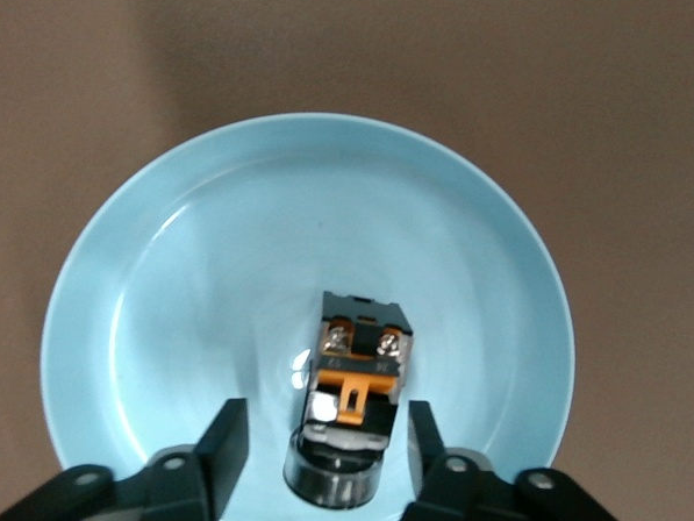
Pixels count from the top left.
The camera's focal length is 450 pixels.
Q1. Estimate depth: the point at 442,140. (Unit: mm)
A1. 165

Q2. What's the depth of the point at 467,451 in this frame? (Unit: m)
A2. 0.12

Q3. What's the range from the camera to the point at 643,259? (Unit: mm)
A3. 176

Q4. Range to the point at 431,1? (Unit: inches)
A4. 6

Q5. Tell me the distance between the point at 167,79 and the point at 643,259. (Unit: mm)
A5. 191

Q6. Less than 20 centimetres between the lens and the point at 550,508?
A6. yes

